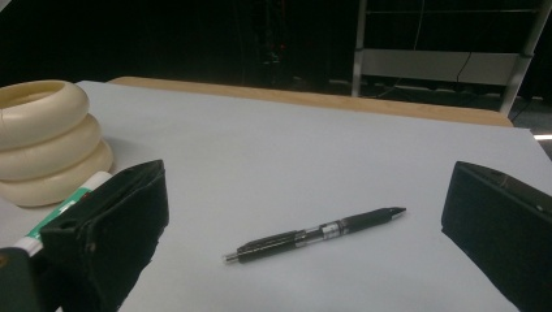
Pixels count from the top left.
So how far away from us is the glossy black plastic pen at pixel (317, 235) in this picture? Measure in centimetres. I'd say 21.4 cm.
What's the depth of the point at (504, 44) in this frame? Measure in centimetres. 153.4 cm or so.
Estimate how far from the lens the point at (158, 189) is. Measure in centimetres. Looks like 8.0 cm.
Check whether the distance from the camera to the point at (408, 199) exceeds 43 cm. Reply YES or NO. NO.
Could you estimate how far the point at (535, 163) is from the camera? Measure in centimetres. About 27.6 cm.
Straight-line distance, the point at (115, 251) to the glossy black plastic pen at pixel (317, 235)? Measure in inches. About 6.7 in.
